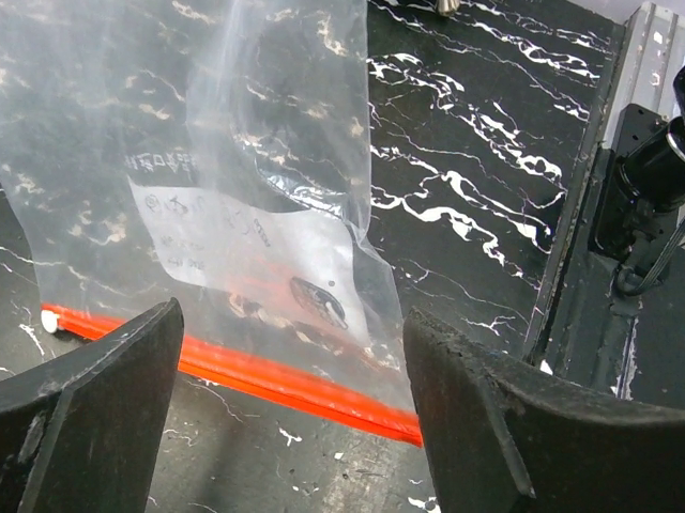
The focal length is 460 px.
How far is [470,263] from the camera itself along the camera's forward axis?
392 mm

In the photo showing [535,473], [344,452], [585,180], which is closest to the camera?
[535,473]

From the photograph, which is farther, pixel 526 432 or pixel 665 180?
pixel 665 180

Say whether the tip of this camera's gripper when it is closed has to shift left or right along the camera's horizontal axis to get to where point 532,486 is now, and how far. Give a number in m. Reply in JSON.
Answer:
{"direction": "right", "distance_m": 0.045}

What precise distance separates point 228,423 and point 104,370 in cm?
22.6

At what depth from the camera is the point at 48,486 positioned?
0.068 m

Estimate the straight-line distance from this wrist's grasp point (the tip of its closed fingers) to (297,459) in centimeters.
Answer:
18.6

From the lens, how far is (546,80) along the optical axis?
0.514 m

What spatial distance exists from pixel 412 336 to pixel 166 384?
0.073 meters

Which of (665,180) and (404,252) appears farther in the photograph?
(665,180)

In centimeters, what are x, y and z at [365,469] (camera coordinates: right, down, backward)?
(1.5, 14.0, -30.5)

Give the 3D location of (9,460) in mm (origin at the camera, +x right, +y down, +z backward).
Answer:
(-46, 28, -58)

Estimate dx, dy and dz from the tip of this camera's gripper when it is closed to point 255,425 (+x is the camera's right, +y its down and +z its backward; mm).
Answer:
(-41, 92, -151)

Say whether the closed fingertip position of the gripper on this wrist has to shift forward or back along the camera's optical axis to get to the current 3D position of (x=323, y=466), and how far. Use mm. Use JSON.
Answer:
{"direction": "forward", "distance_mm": 151}

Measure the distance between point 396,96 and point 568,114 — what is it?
0.184 metres

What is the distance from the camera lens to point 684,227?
401mm

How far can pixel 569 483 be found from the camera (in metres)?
0.061

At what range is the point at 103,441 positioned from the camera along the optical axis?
88mm

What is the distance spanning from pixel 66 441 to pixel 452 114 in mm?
450

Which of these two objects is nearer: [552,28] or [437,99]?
[437,99]

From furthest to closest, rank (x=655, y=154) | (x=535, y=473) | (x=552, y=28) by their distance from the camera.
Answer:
1. (x=552, y=28)
2. (x=655, y=154)
3. (x=535, y=473)

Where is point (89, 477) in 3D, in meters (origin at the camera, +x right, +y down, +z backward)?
(-0.048, 0.042, -0.082)

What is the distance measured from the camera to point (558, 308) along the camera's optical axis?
1.294ft

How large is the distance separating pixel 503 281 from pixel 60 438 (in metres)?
0.366

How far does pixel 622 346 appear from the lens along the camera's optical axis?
1.281ft

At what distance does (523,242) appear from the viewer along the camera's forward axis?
0.414 meters

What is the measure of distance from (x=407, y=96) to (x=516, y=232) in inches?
6.54
